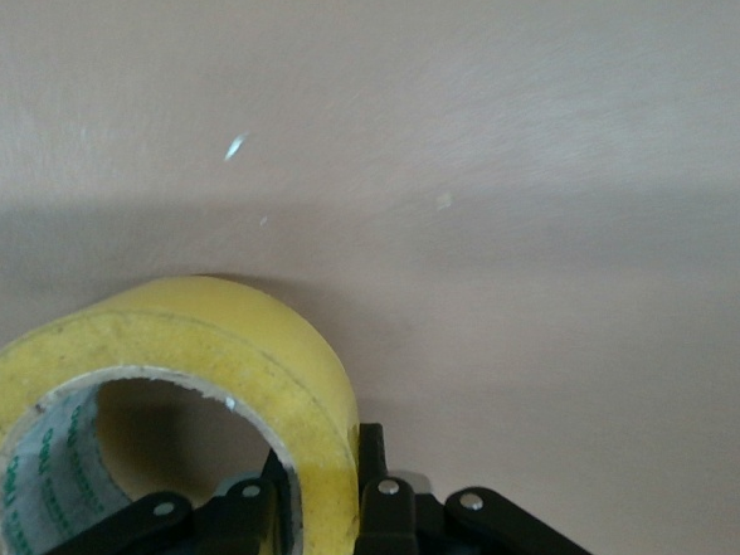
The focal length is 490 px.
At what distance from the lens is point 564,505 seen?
19.0 centimetres

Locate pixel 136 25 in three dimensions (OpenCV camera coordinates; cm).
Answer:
(-7.2, -7.8, 14.7)

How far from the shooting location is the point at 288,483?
0.409ft

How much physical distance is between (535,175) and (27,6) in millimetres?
169

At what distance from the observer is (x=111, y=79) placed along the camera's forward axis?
0.15 metres

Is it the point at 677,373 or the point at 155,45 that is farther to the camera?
the point at 677,373

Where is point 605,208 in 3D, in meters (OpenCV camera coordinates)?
(0.083, -0.024, 0.171)

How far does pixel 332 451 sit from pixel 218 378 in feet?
0.11

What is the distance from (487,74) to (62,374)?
148 millimetres

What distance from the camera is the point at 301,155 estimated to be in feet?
0.52

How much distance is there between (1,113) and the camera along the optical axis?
14.9 centimetres

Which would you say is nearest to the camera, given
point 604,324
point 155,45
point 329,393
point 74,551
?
point 74,551

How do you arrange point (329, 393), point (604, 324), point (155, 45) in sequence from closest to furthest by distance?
point (329, 393)
point (155, 45)
point (604, 324)

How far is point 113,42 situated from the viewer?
0.15 metres

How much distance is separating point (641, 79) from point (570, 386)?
110 millimetres

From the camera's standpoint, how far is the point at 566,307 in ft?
0.58

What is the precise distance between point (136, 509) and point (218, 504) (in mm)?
18

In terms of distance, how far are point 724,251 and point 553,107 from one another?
0.275 feet

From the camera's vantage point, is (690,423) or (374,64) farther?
(690,423)

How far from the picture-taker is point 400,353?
17.3 centimetres

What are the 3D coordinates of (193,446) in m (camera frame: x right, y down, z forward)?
(-0.065, 0.062, 0.177)

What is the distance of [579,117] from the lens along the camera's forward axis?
0.16 m
